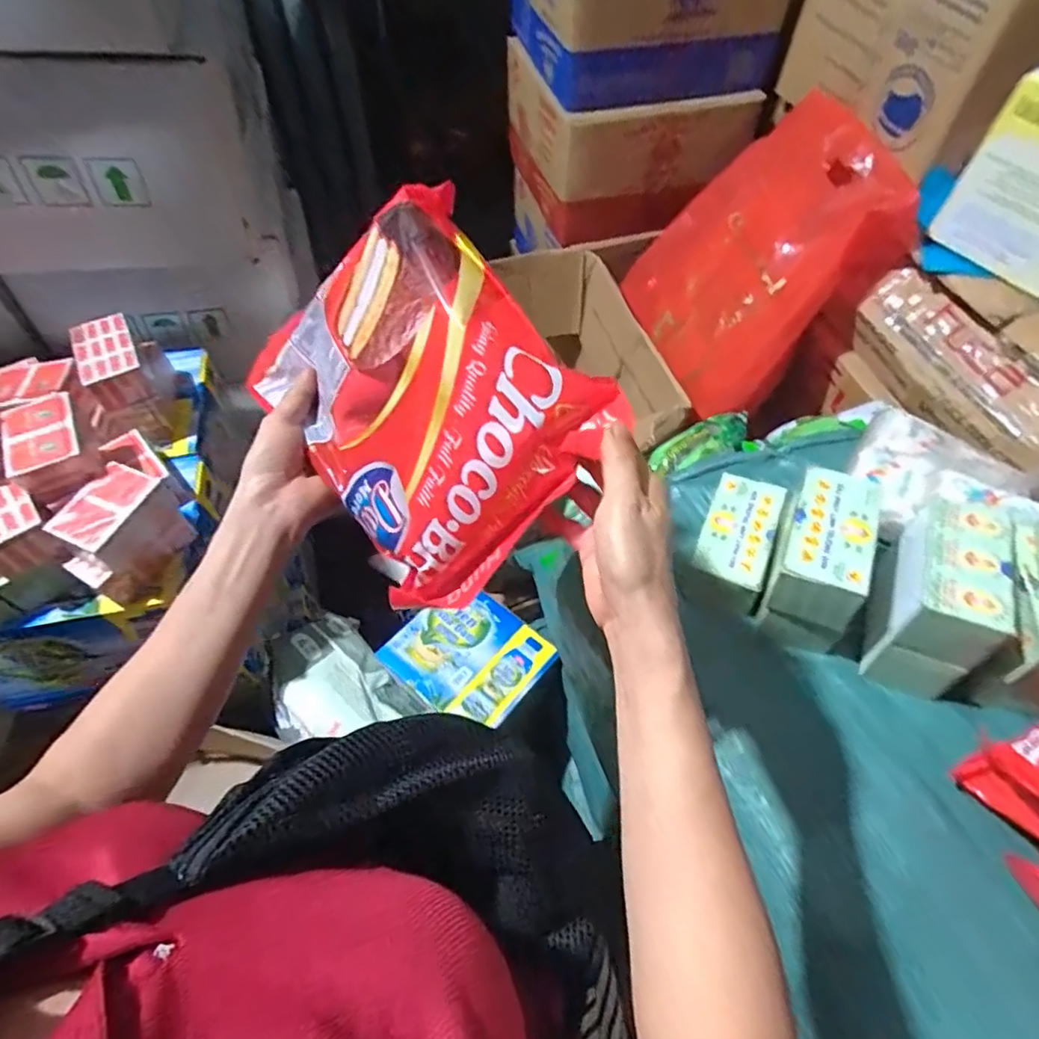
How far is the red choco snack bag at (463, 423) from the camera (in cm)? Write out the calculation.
Edges: (325, 280), (528, 529)
True span ≈ 21.9 cm
Span in the image = √((528 − 325)² + (529 − 280)²) = 321 px
Focal length ≈ 590 px
Depth = focal length × true span / span in the image = 590 × 21.9 / 321 = 40.3 cm
